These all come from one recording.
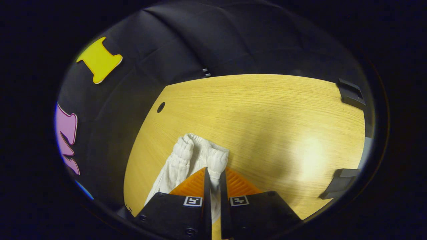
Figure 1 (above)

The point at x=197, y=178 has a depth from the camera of four inches.
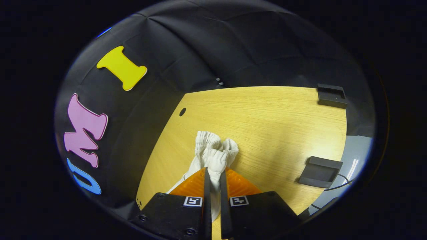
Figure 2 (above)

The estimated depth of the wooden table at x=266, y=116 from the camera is eight inches.
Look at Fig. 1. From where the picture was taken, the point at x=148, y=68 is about fifteen inches away.
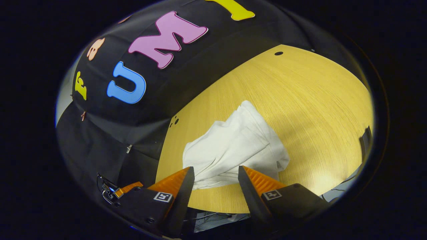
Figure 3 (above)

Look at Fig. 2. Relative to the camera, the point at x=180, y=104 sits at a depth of twenty-two inches.
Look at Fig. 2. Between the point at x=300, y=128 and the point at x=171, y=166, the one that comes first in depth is the point at x=300, y=128.
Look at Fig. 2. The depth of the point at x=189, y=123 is sixteen inches.
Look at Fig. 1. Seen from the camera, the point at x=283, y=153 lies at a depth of five inches.
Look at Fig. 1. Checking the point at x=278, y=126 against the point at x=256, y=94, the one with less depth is the point at x=278, y=126.
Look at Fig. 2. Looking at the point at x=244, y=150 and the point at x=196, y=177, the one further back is the point at x=244, y=150.
